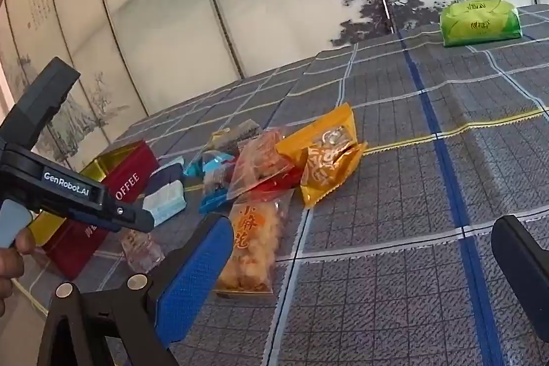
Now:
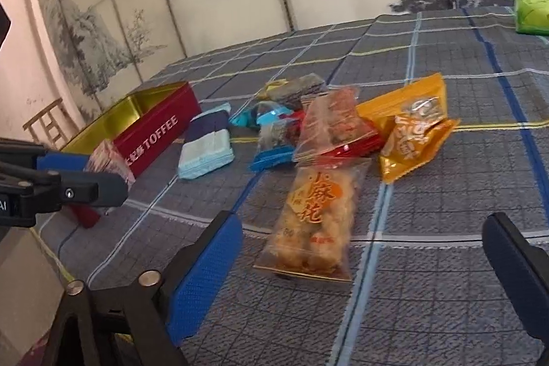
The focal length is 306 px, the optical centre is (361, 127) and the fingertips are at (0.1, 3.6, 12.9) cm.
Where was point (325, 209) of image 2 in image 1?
[251, 236]
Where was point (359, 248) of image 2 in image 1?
[284, 267]
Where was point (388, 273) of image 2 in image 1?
[307, 284]
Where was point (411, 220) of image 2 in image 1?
[327, 238]
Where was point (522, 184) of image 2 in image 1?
[431, 191]
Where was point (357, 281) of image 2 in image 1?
[282, 294]
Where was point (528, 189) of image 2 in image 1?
[436, 195]
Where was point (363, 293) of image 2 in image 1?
[286, 304]
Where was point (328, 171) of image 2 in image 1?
[256, 204]
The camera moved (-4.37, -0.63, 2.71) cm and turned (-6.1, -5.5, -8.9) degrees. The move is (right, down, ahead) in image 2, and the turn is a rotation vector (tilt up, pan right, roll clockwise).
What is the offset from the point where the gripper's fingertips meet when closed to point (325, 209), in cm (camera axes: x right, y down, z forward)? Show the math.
Same point in image 1: (251, 236)
Lens distortion: too large to triangulate
Estimated depth ≈ 17.7 cm
Right of the camera ≈ -2.2 cm
Down from the camera ≈ 4.9 cm
From the fingertips = (right, down, depth) − fingertips = (-2.2, 4.9, 17.7) − (0.1, 3.6, 12.9) = (-2.3, 1.3, 4.8) cm
Between the fingers? no
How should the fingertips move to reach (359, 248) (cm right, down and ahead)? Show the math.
Same point in image 1: (284, 267)
Lens distortion: too large to triangulate
Estimated depth ≈ 16.8 cm
Right of the camera ≈ -0.1 cm
Down from the camera ≈ 7.0 cm
From the fingertips = (right, down, depth) − fingertips = (-0.1, 7.0, 16.8) − (0.1, 3.6, 12.9) = (-0.2, 3.4, 3.9) cm
Between the fingers? no
